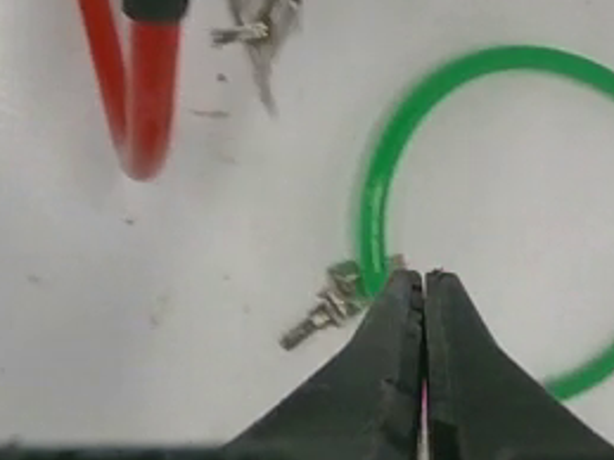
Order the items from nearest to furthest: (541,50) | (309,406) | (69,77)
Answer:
(309,406) → (69,77) → (541,50)

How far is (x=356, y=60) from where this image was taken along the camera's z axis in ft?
1.41

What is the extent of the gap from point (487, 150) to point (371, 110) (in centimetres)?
6.7

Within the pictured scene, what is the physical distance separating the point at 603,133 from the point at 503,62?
0.266 feet

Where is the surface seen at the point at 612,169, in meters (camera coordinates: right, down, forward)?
(0.167, -0.033, 0.488)

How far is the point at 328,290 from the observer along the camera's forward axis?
426mm

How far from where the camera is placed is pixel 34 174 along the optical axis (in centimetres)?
38.0

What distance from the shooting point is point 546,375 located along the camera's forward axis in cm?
47.4

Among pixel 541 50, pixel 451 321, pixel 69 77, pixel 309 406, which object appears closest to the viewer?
pixel 309 406

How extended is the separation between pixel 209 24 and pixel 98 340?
140 millimetres

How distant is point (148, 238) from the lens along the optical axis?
1.302ft

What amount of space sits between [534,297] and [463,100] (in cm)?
10.9

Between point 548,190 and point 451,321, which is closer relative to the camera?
point 451,321

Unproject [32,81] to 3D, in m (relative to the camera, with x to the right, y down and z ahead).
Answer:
(-0.107, -0.059, 0.378)

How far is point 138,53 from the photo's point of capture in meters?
0.24

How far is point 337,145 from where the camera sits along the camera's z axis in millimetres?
427

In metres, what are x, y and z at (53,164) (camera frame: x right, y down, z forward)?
(-0.099, -0.026, 0.382)

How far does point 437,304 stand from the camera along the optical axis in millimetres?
128

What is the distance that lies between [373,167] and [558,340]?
14.6cm

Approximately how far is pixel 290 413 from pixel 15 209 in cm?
30.8

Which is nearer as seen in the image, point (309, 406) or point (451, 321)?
point (309, 406)

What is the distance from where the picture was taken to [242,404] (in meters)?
0.41

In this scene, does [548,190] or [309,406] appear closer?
[309,406]
